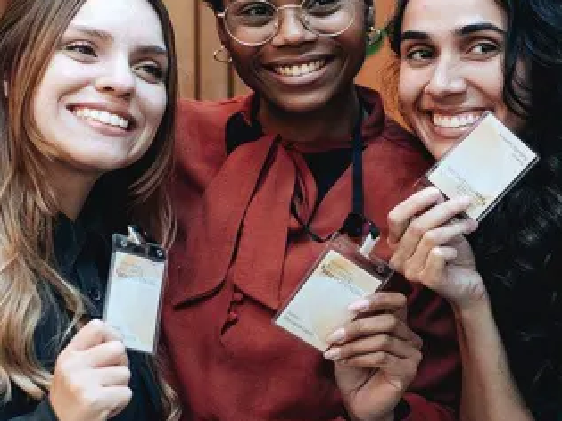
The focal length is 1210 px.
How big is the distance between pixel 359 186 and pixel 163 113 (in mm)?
297

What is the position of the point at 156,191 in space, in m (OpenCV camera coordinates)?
(-0.17, -0.03, 1.70)

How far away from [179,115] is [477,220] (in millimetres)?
644

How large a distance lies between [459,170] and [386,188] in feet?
1.00

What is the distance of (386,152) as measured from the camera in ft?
5.78

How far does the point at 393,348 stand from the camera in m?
1.54

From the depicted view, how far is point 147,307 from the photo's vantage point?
1395 millimetres

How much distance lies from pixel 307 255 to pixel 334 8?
0.36 m

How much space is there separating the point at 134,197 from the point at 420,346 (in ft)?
1.46

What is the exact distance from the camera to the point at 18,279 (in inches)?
57.1

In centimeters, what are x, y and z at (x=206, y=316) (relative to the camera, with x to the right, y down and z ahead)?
(-10, 15, 167)

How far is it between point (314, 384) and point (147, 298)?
347 mm

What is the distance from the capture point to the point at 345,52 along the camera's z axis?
1.75 metres

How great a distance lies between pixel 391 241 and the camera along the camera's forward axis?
4.82 feet

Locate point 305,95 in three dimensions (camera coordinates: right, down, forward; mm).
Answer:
(36, -165, 1735)

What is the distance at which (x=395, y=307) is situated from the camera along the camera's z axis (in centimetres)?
154

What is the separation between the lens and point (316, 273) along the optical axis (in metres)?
1.49

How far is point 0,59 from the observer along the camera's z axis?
1.56 metres
